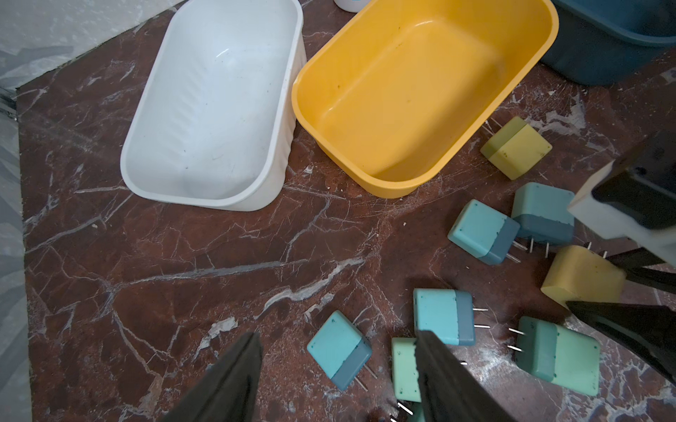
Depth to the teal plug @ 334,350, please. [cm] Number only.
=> 20.4
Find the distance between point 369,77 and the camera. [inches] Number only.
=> 11.7
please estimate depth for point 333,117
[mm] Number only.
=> 288
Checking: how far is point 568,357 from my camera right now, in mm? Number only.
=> 184
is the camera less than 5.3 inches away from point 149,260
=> no
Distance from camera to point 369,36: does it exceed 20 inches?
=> no
